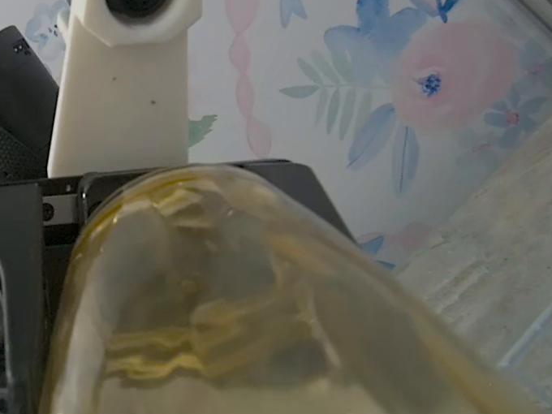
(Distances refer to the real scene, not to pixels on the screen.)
Input: What is the Euclidean distance between point (355, 144) and point (112, 32)? Answer in a sentence.
Output: The real-world distance between point (355, 144) and point (112, 32) is approximately 643mm.
Input: What is the Euclidean distance between point (420, 265) and point (315, 86)? Answer in a sentence.
Output: The real-world distance between point (420, 265) and point (315, 86) is approximately 227mm.
Input: What is the Euclidean distance between point (14, 6) and point (390, 161)? Answer in a sentence.
Output: The real-world distance between point (14, 6) and point (390, 161) is approximately 507mm.
Input: Tell me the distance from the viewpoint to point (420, 265). Answer in a sentence.
Output: Point (420, 265) lies at roughly 713mm from the camera.
Input: How far away does point (544, 135) sit from the point where this was shot? Answer in a sentence.
Output: The camera sees point (544, 135) at a depth of 735mm.
Input: Camera distance of point (315, 86)? Answer in a sentence.
Output: In this image, the depth of point (315, 86) is roughly 760mm.
Input: I want to know how far point (390, 161) is from the camera. Answer in a sentence.
Output: Relative to the camera, point (390, 161) sits at a depth of 802mm.
Input: So how far away from us is point (355, 144) in this picture? Answer in a sentence.
Output: The scene depth at point (355, 144) is 786mm.
